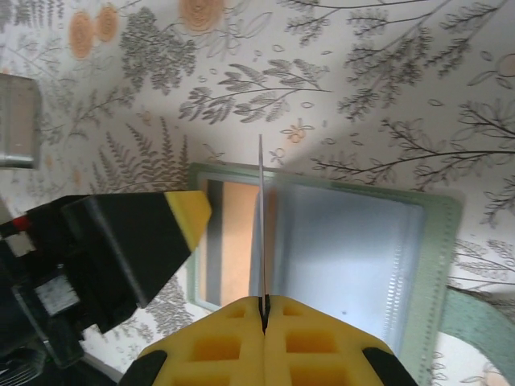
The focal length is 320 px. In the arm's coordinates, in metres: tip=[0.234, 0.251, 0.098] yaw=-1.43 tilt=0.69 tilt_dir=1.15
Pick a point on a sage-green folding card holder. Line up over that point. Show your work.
Sage-green folding card holder: pixel (421, 220)
Where the gripper would land: (353, 249)
Error right in the image ≈ 0.031 m
Error up in the image ≈ 0.017 m
Image right, in the arm's axes = (cos(yaw), sin(yaw)) = (cos(-1.43), sin(-1.43)) = (0.140, -0.990)
Image up, in the arm's axes = (-sin(yaw), cos(yaw)) = (0.990, 0.140)
Move = error right * image right + error up * image up = 0.031 * (0.140, -0.990) + 0.017 * (0.990, 0.140) = (0.021, -0.028) m
New position = tip + move = (0.234, 0.251) + (0.021, -0.028) = (0.255, 0.223) m
Distance to move = sqrt(0.021^2 + (-0.028)^2) = 0.035 m
Lined up to begin with (within 0.02 m)? 0.035 >= 0.02, so no
